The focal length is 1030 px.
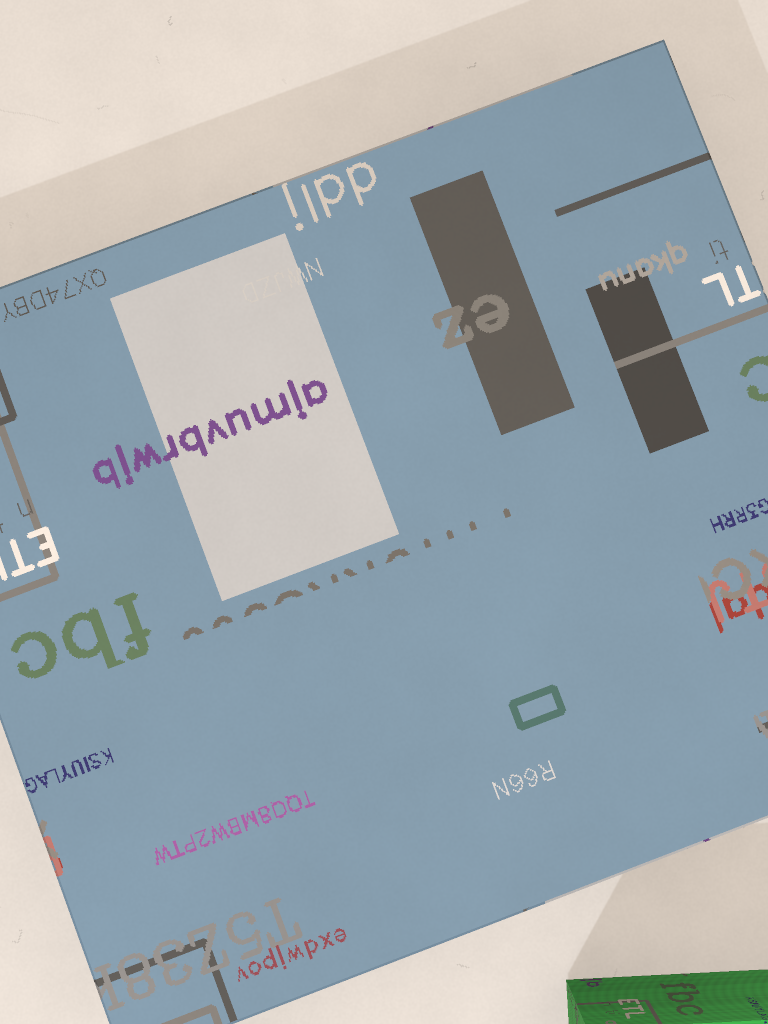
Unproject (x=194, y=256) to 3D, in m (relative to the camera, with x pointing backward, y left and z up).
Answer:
(-0.232, 0.043, 0.058)

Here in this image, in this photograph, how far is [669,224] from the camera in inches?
9.13

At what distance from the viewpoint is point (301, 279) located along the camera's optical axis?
9.11 inches

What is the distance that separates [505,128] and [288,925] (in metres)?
0.184

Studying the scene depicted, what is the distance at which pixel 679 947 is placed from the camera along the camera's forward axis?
250 millimetres

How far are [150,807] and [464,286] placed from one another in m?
0.135

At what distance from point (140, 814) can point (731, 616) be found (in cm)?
13.8

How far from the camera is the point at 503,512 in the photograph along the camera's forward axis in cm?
22.9

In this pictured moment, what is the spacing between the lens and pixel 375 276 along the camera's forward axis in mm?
231

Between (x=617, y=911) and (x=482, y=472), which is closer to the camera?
(x=482, y=472)

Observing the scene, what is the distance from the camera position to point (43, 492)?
0.229 meters

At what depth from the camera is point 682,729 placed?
0.227 m

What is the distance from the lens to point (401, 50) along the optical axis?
26.0cm

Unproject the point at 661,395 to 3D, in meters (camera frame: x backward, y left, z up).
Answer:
(-0.230, -0.062, 0.026)

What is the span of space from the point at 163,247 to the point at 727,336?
129 millimetres

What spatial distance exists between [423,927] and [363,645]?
63 mm

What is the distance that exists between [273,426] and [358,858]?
97mm

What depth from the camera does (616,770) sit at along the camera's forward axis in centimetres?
22.7

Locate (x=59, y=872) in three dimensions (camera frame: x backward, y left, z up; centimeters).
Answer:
(-22.6, 7.1, -7.9)

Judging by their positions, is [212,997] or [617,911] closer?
[212,997]
